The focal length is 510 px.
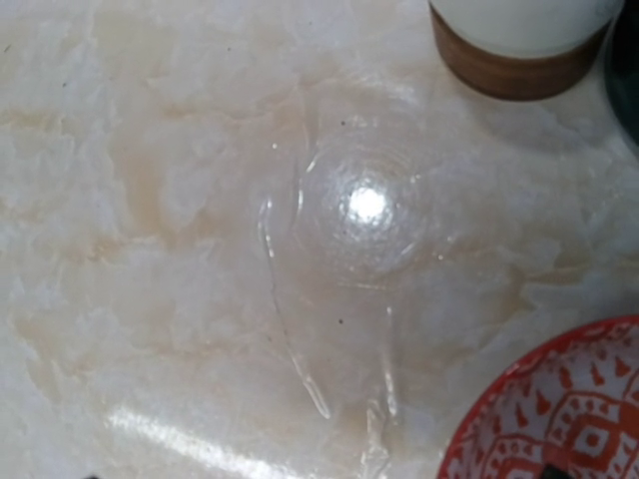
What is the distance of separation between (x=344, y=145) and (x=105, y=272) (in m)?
0.12

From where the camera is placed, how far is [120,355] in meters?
0.22

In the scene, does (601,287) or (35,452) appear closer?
(601,287)

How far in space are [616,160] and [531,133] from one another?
35mm

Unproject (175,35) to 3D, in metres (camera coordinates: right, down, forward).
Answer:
(-0.069, -0.101, 0.238)

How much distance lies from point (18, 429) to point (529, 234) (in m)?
0.26

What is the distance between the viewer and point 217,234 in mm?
215

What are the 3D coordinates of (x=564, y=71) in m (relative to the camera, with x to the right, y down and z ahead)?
(0.089, -0.060, 0.166)

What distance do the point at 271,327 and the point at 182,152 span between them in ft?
0.29

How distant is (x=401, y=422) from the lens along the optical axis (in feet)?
0.61

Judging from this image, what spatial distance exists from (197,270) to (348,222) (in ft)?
0.22

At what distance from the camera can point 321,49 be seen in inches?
8.52

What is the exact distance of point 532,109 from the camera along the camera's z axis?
190mm

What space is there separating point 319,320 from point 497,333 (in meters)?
0.07

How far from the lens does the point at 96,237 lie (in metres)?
0.23

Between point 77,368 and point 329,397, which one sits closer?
point 329,397

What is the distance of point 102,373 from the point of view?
0.22 m

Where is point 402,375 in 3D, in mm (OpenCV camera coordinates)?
(33, 51, 188)

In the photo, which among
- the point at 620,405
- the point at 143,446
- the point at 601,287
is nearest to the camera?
the point at 620,405

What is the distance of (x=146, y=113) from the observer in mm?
235

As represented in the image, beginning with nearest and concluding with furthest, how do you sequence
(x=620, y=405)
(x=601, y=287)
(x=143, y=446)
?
(x=620, y=405), (x=601, y=287), (x=143, y=446)

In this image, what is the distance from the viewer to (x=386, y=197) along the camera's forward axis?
200mm

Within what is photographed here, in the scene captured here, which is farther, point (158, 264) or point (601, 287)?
point (158, 264)
